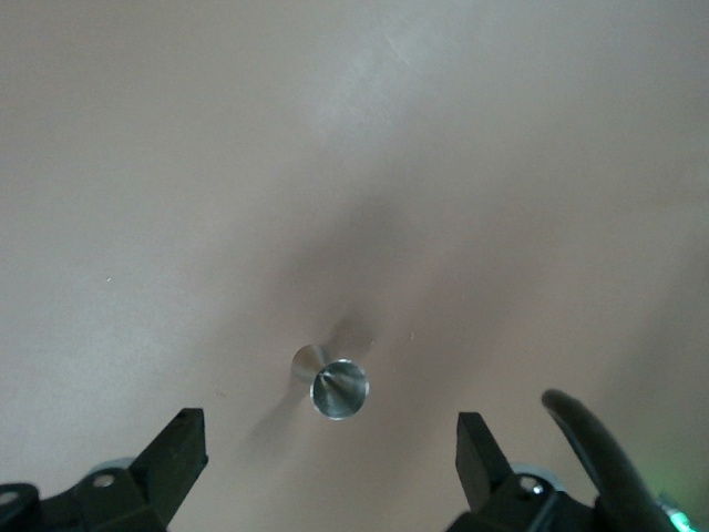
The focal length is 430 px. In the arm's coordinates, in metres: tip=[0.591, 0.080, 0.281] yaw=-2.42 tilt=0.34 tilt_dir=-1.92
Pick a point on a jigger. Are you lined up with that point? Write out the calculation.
Jigger: pixel (332, 387)
Where the gripper would land: (266, 351)
Offset right in the image ≈ 0.047 m
Offset up in the image ≈ -0.022 m
Image right, in the arm's axes = (cos(yaw), sin(yaw)) = (cos(-2.42), sin(-2.42)) = (-0.751, -0.661)
Image up, in the arm's axes = (-sin(yaw), cos(yaw)) = (0.661, -0.751)
Move = offset right × image right + offset up × image up = 0.047 × (-0.751, -0.661) + (-0.022) × (0.661, -0.751) = (-0.050, -0.015) m
Target = tip + move = (0.591, 0.080) + (-0.050, -0.015) = (0.541, 0.065) m
Length of the move = √((-0.050)² + (-0.015)²) = 0.052 m
Lined up (within 0.02 m)? 0.052 ≥ 0.02, so no
